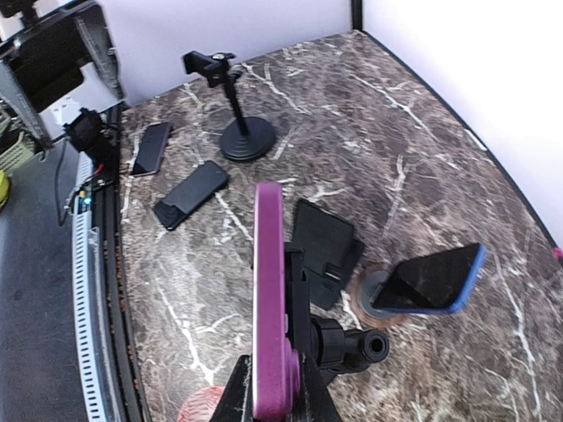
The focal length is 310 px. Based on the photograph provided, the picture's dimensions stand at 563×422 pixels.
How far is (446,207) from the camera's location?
1.491 feet

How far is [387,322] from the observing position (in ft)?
1.249

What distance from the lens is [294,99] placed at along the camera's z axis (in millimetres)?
631

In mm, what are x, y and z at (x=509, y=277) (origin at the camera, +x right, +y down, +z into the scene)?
(357, 102, 378)

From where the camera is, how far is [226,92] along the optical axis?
472 mm

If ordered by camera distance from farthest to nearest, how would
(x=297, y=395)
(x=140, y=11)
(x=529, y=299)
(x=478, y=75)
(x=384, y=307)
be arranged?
(x=140, y=11)
(x=478, y=75)
(x=529, y=299)
(x=384, y=307)
(x=297, y=395)

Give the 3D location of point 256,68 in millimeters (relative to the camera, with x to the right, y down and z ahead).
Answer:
(-63, -358, 714)

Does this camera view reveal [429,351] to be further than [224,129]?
No

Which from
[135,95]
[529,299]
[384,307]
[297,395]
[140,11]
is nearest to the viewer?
[297,395]

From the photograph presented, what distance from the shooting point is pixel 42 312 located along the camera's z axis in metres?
0.456

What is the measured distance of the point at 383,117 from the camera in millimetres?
570

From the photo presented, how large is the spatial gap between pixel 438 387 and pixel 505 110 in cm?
47.4

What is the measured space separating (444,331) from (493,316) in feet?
0.285

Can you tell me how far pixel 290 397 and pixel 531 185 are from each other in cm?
59.1

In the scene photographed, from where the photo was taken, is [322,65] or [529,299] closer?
[529,299]

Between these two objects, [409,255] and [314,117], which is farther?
[314,117]

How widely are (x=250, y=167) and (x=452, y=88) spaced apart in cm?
46.4

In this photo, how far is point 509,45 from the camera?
357 millimetres

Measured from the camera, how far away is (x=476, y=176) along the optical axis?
47.2 centimetres

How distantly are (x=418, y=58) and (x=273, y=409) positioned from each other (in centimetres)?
76.8

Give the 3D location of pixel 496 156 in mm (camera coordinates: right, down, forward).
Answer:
(430, -109, 501)

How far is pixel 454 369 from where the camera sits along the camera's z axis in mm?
333

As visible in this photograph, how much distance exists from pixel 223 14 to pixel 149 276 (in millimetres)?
642
